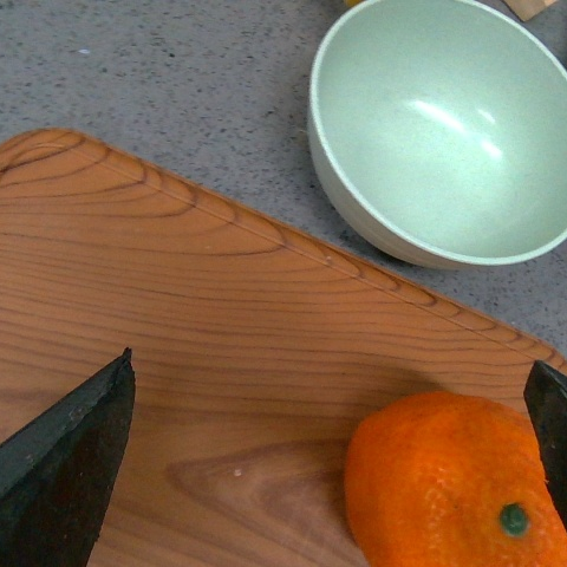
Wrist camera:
Is the wooden cutting board at 75,253 to the right or left of the gripper in the image? left
left or right: which way does the orange at 444,477 go to reach the wooden cutting board at 75,253? left
If the gripper picked up the wooden cutting board at 75,253, would it bring it closer to the camera or farther from the camera to place it at the orange at 444,477? closer
Judging by the image, which way, down or up, should the orange at 444,477 go to reach the wooden cutting board at 75,253? up
